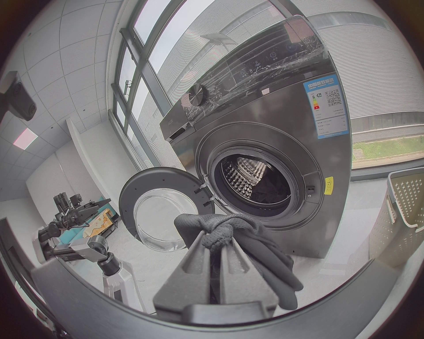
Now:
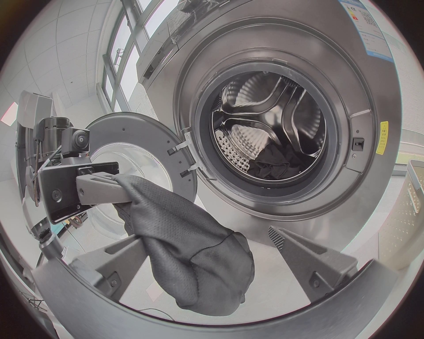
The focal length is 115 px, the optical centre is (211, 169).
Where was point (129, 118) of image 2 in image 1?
[166, 172]
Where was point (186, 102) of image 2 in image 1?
[204, 161]
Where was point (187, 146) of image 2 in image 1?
[206, 186]
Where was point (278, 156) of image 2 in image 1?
[270, 186]
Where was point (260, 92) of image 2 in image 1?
hidden
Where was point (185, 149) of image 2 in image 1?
[205, 188]
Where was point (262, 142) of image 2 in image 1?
[262, 170]
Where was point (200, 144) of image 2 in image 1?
[215, 184]
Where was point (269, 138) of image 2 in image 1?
[267, 167]
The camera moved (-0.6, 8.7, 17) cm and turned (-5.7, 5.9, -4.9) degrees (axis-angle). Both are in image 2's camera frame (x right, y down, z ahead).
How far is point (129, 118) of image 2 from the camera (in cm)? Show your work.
Same point in image 1: (166, 172)
Lens distortion: too large to triangulate
Depth ≈ 24.7 cm
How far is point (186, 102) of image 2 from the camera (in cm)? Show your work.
Same point in image 1: (204, 161)
Lens distortion: too large to triangulate
Depth ≈ 25.9 cm
